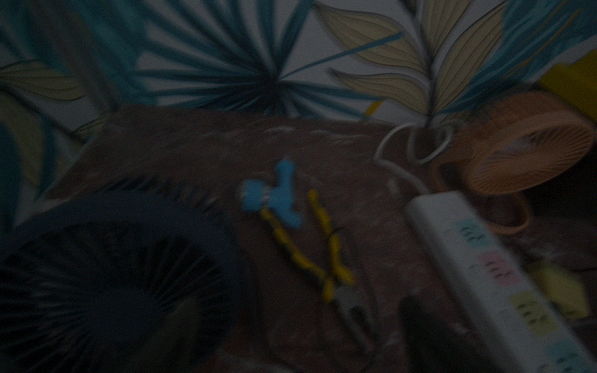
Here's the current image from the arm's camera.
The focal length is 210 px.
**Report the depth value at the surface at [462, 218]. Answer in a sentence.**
The distance from the camera to the surface at [462, 218] is 273 mm.

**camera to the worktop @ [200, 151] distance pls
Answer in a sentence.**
The camera is separated from the worktop @ [200, 151] by 331 mm.

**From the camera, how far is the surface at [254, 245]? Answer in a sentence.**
The picture puts the surface at [254, 245] at a depth of 250 mm.

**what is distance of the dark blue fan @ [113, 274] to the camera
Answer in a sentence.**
The estimated depth of the dark blue fan @ [113, 274] from the camera is 117 mm.

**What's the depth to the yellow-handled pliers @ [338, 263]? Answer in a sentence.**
The picture puts the yellow-handled pliers @ [338, 263] at a depth of 232 mm.

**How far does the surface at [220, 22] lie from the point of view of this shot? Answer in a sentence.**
The estimated depth of the surface at [220, 22] from the camera is 327 mm.

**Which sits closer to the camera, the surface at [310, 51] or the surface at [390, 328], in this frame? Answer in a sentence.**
The nearer to the camera, of the surface at [310, 51] and the surface at [390, 328], is the surface at [390, 328].

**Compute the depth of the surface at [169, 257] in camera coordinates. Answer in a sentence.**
The surface at [169, 257] appears at a camera distance of 120 mm.

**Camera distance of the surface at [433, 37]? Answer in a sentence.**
The distance from the camera to the surface at [433, 37] is 359 mm.

